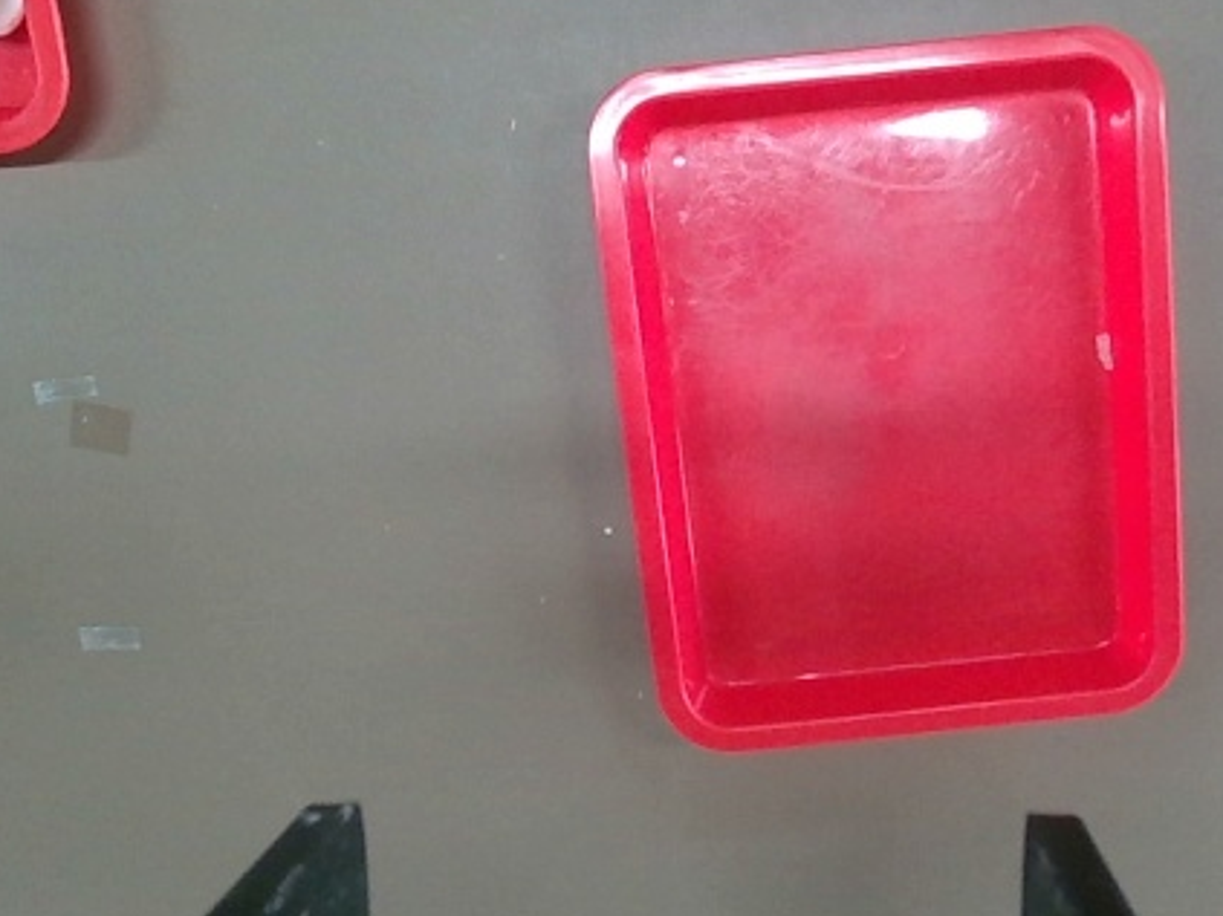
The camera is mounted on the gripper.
Operator: What would you say the width of the red tray at (891, 258) is? Roughly is fine.
Robot: 26 centimetres
Operator: Tell me the distance from the viewpoint to the red tray at (891, 258). Roughly is fine.
Robot: 55 centimetres
